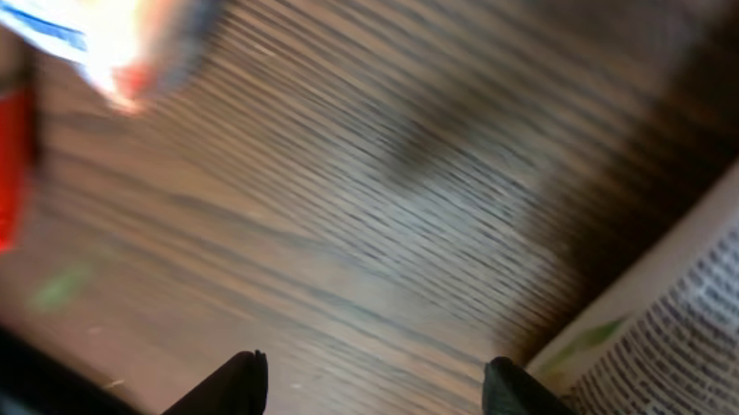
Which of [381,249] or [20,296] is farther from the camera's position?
[20,296]

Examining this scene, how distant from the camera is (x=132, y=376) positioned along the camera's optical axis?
241 millimetres

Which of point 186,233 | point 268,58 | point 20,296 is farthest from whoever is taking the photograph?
point 20,296

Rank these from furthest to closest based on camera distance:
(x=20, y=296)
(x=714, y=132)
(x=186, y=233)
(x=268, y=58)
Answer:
(x=20, y=296) > (x=186, y=233) > (x=268, y=58) > (x=714, y=132)

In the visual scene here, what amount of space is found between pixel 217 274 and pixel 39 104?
0.08 metres

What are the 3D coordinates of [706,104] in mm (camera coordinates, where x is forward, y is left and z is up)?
(78, -60, 18)

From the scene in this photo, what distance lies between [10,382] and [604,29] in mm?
329

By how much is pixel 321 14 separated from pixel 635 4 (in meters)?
0.06

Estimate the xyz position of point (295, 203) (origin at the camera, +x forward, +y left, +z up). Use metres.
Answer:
(0.128, 0.021, 0.001)

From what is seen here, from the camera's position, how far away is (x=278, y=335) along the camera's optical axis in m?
0.17

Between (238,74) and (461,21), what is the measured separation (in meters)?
0.06

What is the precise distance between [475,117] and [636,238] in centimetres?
4.4

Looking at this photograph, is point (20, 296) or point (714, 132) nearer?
point (714, 132)

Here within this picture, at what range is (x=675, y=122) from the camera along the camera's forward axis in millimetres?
82

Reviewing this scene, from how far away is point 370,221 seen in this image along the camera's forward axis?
122mm

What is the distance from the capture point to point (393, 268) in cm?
12.8

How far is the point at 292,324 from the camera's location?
16.0 cm

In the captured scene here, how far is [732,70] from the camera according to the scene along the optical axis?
0.244 ft

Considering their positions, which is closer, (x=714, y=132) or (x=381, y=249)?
(x=714, y=132)

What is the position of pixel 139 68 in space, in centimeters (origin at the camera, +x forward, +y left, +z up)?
(9.1, 4.6, 2.8)

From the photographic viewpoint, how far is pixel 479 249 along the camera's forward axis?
0.371ft

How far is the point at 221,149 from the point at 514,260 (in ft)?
0.28

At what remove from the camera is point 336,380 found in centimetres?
16.9
